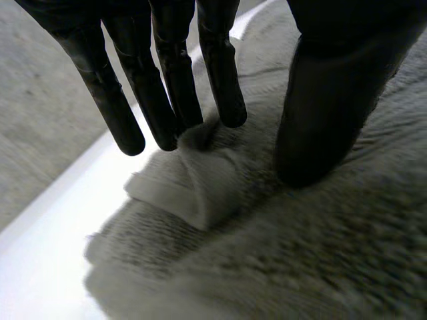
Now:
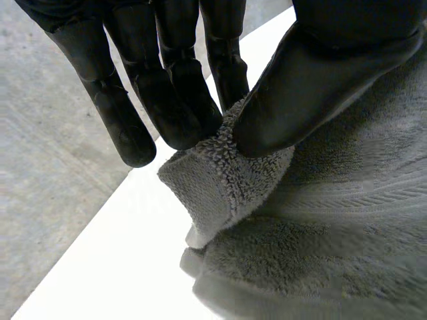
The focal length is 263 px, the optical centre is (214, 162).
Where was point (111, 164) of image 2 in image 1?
[53, 149]
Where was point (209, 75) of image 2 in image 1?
hidden
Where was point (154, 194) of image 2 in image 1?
[91, 181]
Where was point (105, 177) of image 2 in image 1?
[45, 163]
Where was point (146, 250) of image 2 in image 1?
[66, 241]
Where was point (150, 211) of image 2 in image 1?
[82, 199]
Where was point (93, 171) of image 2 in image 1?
[29, 155]
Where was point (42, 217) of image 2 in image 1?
out of view
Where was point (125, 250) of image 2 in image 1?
[44, 242]
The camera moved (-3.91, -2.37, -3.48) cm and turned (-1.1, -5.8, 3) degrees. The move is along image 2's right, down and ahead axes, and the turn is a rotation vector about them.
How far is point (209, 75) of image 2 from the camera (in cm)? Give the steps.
Same point in image 1: hidden, so can't triangulate
Depth by eye ≈ 79.4 cm
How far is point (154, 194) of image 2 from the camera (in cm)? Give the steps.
Same point in image 1: (91, 181)
Lens distortion: small
Corrected for the turn = (91, 181) rotated by (1.1, 5.8, -3) degrees = (123, 181)
Shift in x = 123 − 154 = -31 px
Pixels from centre = 123 − 214 = -91 px
Depth = (focal length × move right − pixels from centre × move ahead) / shift = (263 × (-3.91) − (-91) × (-3.48)) / (-31) = (-1028.33 − 316.68) / (-31) = -1345.01 / (-31) = 43.4 cm
